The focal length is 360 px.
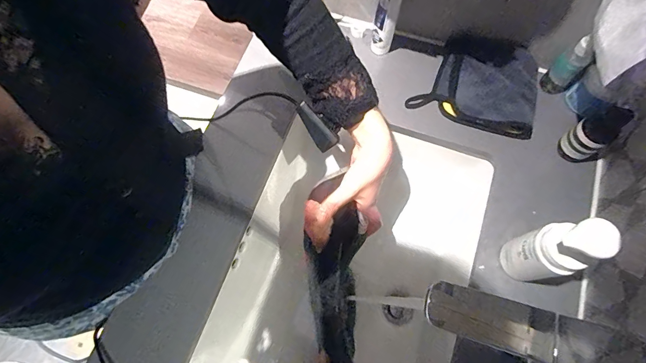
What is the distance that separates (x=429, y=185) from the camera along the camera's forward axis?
0.646m

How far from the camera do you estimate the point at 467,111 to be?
1.864ft

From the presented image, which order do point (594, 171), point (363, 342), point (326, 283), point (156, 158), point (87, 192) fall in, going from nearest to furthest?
point (87, 192) < point (156, 158) < point (326, 283) < point (594, 171) < point (363, 342)

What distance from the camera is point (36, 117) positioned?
19.8 centimetres

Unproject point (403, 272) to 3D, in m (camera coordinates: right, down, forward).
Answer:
(0.145, 0.163, 0.651)

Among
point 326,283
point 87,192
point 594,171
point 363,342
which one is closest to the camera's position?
point 87,192

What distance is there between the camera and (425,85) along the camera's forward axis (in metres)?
0.595

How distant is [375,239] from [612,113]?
41.4 centimetres

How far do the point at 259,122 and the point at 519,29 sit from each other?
42.5 cm

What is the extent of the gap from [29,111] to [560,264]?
18.41 inches

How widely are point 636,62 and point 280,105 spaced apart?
449 mm

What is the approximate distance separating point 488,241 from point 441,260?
0.148m

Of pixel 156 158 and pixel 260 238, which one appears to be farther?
pixel 260 238

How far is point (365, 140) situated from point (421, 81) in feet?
0.714

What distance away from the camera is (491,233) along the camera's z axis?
1.681 ft

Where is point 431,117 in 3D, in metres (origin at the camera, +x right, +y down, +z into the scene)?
(0.174, -0.102, 0.583)

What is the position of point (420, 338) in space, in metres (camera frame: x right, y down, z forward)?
(0.169, 0.272, 0.626)

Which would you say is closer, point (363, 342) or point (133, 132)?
point (133, 132)

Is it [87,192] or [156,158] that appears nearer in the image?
[87,192]

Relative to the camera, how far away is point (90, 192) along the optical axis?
25.5 cm

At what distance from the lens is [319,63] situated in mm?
397

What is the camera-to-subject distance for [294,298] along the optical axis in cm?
64.4

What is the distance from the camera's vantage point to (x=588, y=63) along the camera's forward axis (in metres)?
0.515
